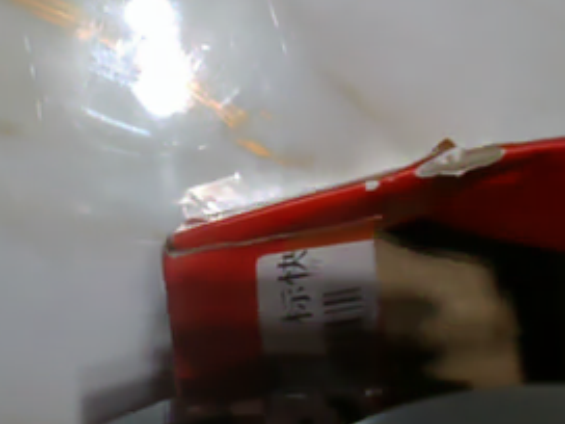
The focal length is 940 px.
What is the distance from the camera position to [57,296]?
335 millimetres

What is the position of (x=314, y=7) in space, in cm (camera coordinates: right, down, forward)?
(1.2, -7.4, 34.1)

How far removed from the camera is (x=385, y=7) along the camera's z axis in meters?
0.344

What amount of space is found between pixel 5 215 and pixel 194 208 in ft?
0.226

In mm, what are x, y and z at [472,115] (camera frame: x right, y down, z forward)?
(67, -35, 349)

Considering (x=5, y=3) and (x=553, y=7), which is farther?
(x=553, y=7)

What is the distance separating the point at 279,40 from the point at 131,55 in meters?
0.054

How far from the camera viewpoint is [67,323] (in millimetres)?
336

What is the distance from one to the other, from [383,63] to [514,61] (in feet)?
0.152

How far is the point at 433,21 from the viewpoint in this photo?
1.137 ft

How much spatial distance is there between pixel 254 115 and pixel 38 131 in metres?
0.079

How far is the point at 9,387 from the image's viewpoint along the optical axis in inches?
13.16

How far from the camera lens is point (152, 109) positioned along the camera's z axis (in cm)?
33.6

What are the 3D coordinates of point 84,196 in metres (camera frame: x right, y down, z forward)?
(-0.071, -0.005, 0.334)

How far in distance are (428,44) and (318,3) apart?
0.138ft

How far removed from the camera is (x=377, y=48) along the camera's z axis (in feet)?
1.130

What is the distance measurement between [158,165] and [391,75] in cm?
9.0

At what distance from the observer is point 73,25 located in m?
0.331

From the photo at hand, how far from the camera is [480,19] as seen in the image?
1.143 feet
